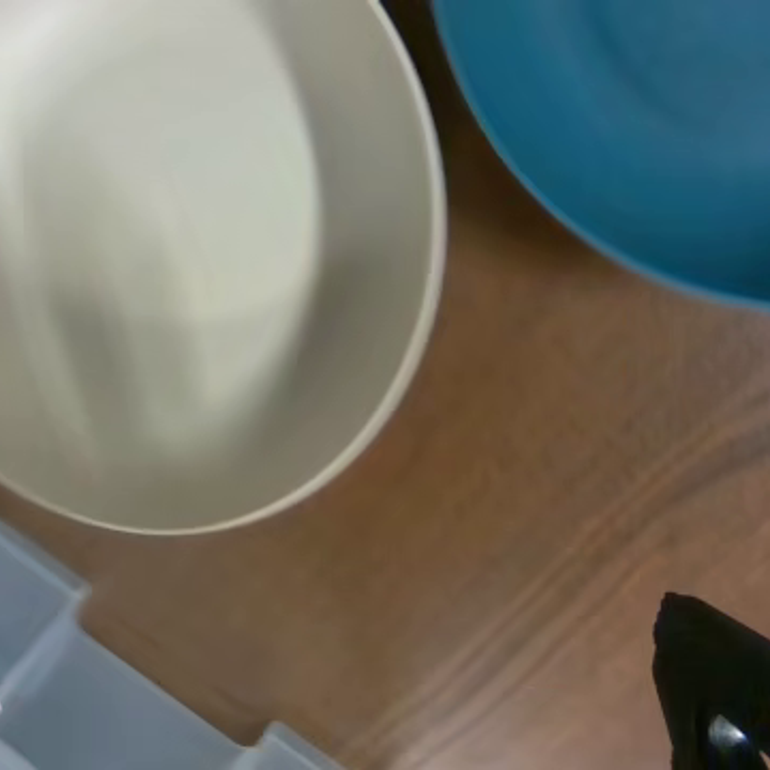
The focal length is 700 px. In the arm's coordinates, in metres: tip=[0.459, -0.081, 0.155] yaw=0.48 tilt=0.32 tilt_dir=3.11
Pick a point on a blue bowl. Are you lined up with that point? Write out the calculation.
Blue bowl: pixel (741, 135)
Going straight down, the gripper lands at: (403, 397)
Error right in the picture: about 0.088 m
Error up in the picture: about 0.075 m
Picture right, in the arm's axes = (cos(yaw), sin(yaw)) = (cos(0.48), sin(0.48)) = (0.887, 0.462)
Picture up, in the arm's axes = (-sin(yaw), cos(yaw)) = (-0.462, 0.887)
Move = error right * picture right + error up * picture up = 0.088 * (0.887, 0.462) + 0.075 * (-0.462, 0.887) = (0.043, 0.107) m
Target = tip + move = (0.459, -0.081) + (0.043, 0.107) = (0.502, 0.026) m
Distance to move = sqrt(0.043^2 + 0.107^2) = 0.115 m
Lined up (within 0.02 m)? 0.115 >= 0.02, so no
